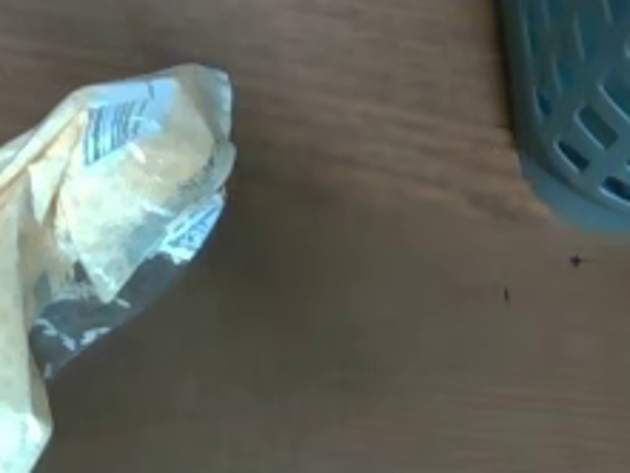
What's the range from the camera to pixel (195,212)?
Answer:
Pixel (195,212) sits about 380 millimeters away.
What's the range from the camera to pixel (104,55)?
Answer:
Pixel (104,55) sits about 421 millimeters away.
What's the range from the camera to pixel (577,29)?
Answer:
Pixel (577,29) sits about 364 millimeters away.
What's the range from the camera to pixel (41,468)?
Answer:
Pixel (41,468) sits about 340 millimeters away.
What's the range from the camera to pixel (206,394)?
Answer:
Pixel (206,394) sits about 368 millimeters away.
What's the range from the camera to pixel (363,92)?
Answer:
Pixel (363,92) sits about 443 millimeters away.
